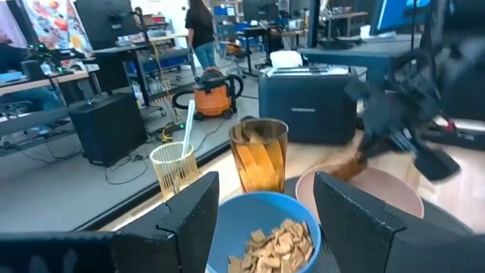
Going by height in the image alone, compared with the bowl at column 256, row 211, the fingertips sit higher.
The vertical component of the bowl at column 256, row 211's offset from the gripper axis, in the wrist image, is 17.5 centimeters down.
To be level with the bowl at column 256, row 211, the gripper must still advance 21.7 centimeters.
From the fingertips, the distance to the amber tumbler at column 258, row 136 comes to 30.4 centimeters.
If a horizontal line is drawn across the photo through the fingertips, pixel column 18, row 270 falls below it.
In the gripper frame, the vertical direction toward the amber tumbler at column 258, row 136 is down.
